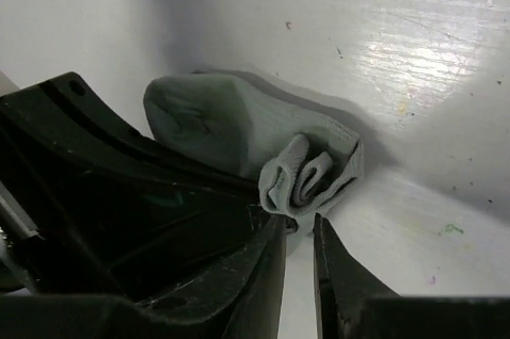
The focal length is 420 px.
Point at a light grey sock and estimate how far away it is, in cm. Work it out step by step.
Location: (216, 118)
Edges: (185, 75), (334, 203)
Size in pixels = √((334 - 185)² + (203 - 75)²) = 196 px
Real size ≈ 9.4 cm
Depth = focal length · real size / size in pixels = 420 · 9.4 / 196 = 20.1 cm
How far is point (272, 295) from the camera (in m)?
0.112
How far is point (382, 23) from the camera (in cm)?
14.2
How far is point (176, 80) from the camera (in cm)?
20.3
